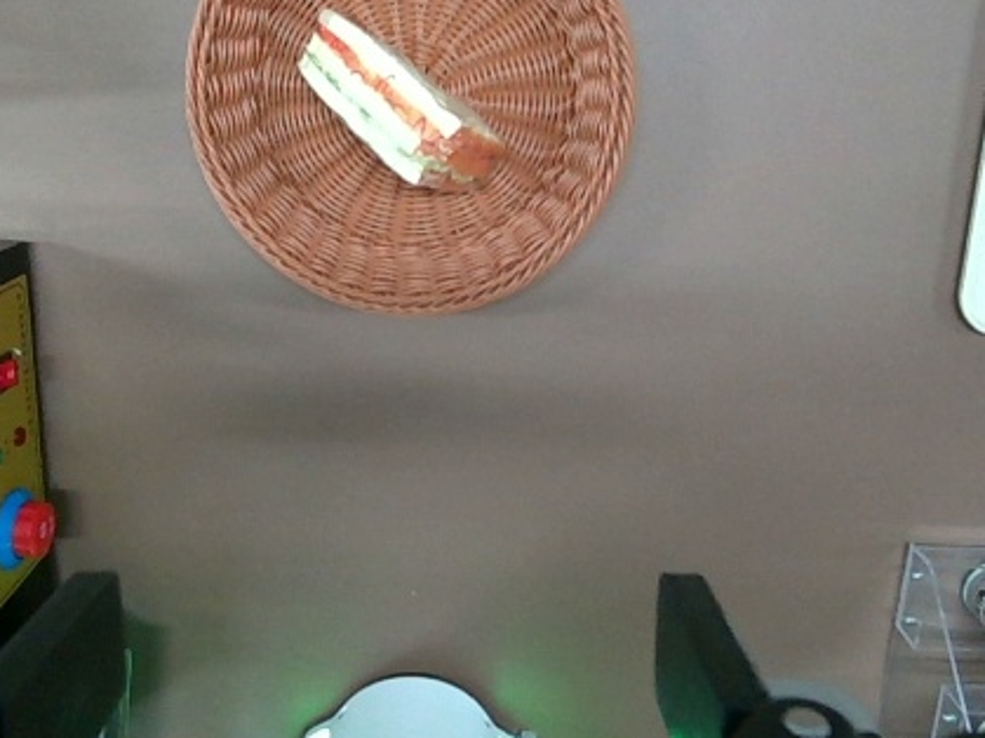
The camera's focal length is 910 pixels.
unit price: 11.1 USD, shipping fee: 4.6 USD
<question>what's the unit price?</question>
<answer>The unit price is 11.1 USD.</answer>
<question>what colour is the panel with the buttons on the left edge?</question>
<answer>yellow, with black edging</answer>
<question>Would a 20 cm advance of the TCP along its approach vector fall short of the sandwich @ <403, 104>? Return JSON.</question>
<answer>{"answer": true}</answer>
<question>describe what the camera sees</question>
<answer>A round woven tray with a sandwich on it sits on a grey-brown surface, with dark gripper fingers at the bottom and parts of other objects at the edges.</answer>
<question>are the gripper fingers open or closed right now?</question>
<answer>open</answer>
